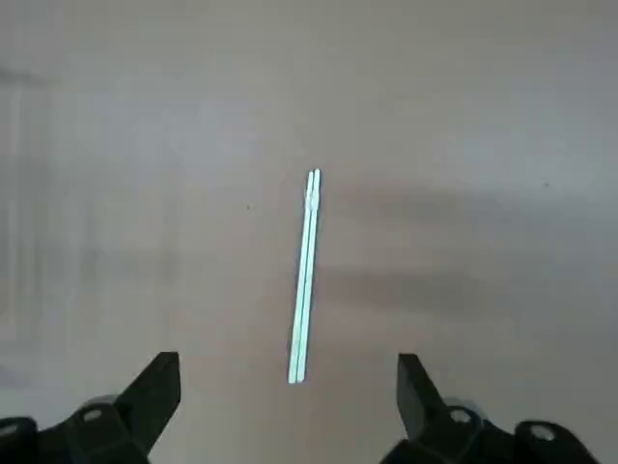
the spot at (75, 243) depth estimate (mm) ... 388
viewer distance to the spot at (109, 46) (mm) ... 357
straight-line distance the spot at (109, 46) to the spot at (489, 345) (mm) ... 489
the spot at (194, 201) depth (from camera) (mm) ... 379
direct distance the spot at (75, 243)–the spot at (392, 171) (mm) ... 334
